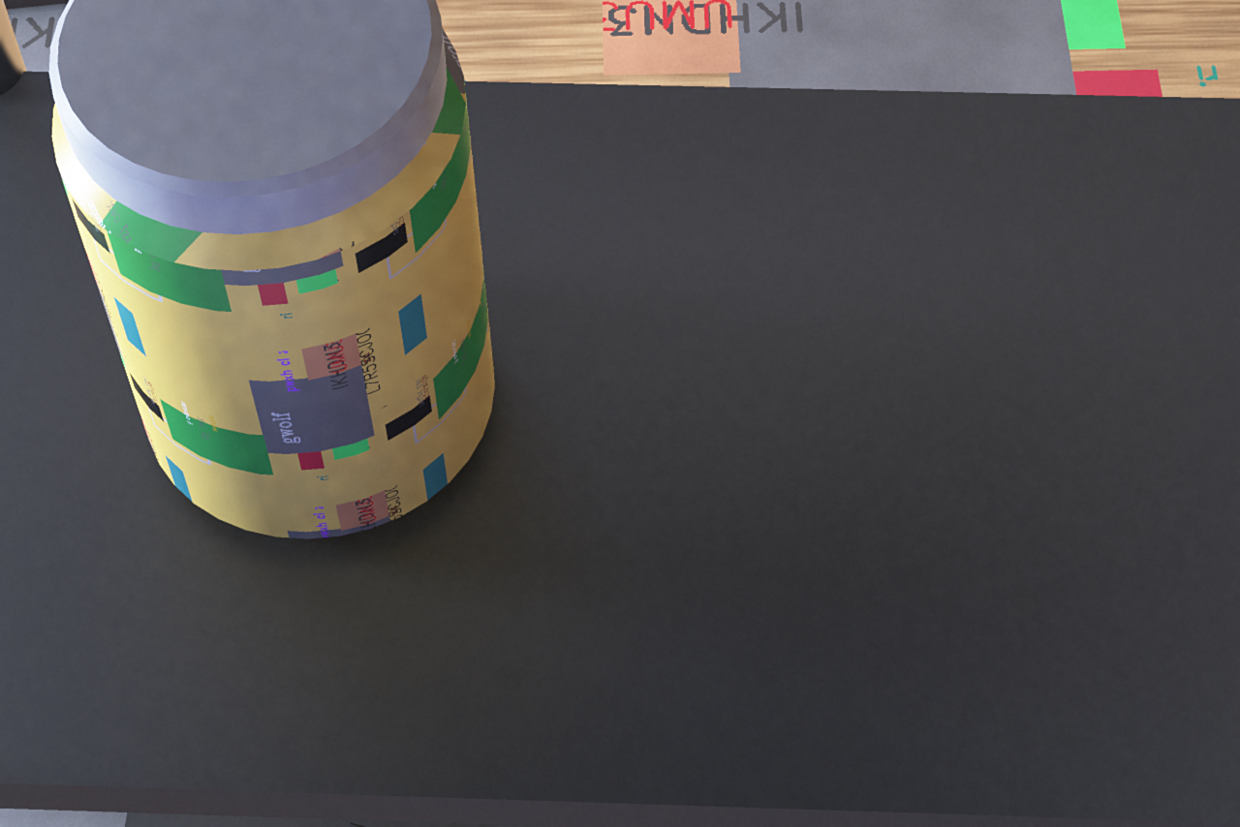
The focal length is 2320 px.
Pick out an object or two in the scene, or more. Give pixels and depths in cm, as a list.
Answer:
- jar (283, 247): 44.0 cm

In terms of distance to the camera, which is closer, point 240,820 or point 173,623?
point 173,623

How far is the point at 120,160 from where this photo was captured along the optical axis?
0.43 metres

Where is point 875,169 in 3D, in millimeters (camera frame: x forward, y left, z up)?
(589, -65, 62)

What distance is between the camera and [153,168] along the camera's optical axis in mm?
429

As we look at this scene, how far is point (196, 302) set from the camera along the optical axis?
452mm

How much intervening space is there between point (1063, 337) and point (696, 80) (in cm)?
45.2

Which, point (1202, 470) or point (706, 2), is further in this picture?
point (706, 2)

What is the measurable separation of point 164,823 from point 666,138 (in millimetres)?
329

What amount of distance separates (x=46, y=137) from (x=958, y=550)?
25.7 centimetres

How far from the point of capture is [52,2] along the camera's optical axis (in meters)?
1.01

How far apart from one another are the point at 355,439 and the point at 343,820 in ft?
1.06

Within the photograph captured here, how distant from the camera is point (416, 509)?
0.54 meters

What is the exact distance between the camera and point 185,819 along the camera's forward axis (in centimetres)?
78.8

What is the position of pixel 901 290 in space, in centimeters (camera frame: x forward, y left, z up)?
(56.8, -6.9, 3.0)

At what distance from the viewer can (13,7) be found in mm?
1013

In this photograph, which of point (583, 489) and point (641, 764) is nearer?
point (641, 764)

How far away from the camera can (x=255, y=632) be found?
51.7cm
